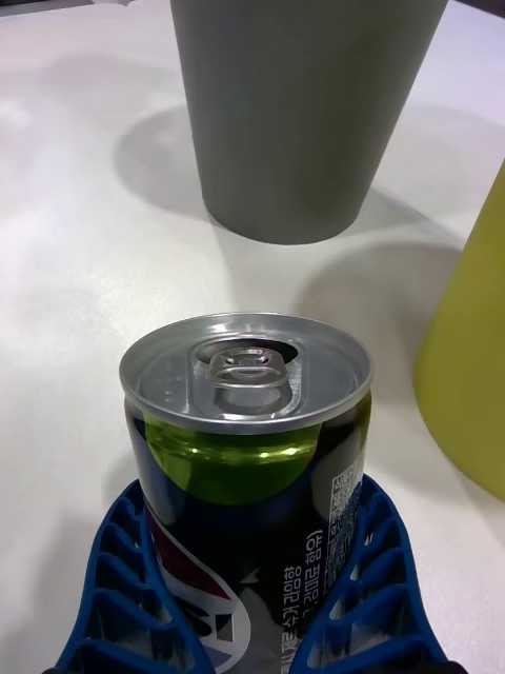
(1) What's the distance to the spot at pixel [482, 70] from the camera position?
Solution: 61.6 cm
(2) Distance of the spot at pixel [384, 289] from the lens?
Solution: 33.8 cm
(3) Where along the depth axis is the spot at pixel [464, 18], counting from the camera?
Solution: 74.9 cm
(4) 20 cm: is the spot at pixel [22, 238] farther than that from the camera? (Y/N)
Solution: Y
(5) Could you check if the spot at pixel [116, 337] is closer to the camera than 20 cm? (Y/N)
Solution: N
